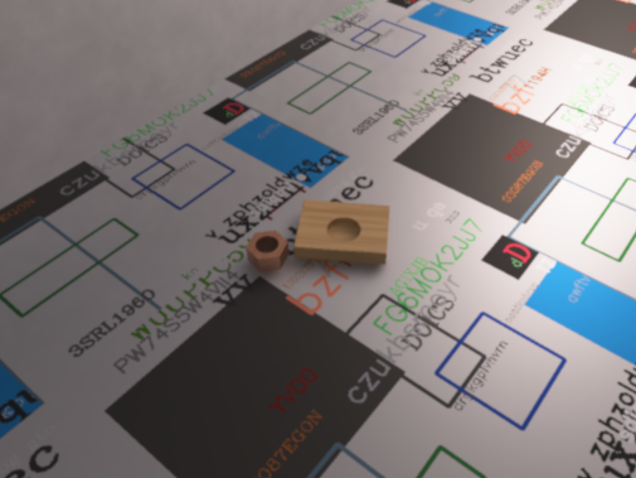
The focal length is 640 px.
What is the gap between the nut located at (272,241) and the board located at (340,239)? 0.4 cm
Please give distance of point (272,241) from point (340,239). 4.9 cm
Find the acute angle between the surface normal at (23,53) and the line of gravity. 90 degrees
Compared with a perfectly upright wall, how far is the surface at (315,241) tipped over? 89 degrees
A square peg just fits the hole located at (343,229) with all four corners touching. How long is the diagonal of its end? 2.5 cm
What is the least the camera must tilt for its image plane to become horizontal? 44 degrees
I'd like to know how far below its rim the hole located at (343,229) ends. 0.6 cm
